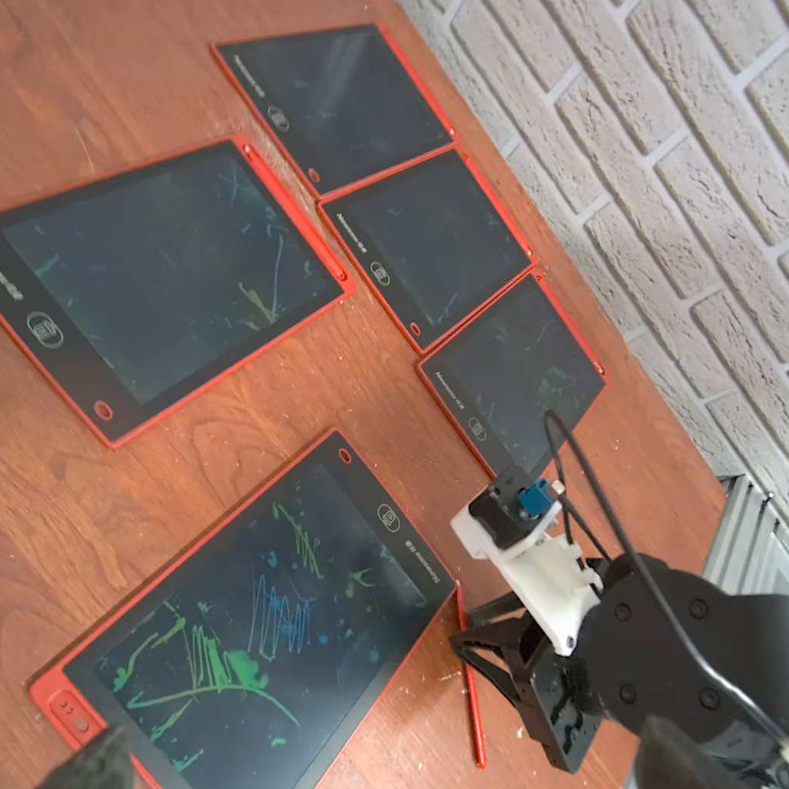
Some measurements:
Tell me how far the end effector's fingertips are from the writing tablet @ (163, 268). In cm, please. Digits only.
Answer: 32.4
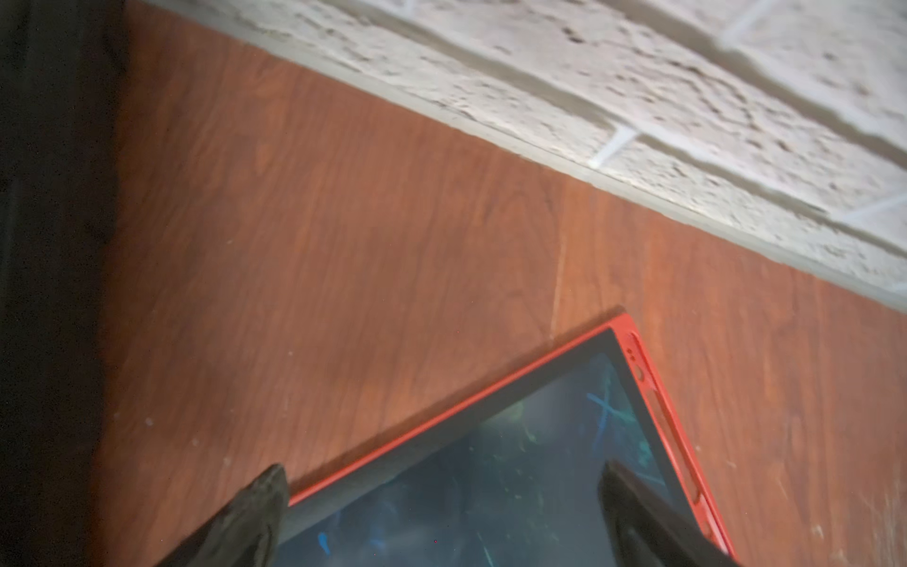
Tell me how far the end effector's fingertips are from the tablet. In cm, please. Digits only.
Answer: 5.7
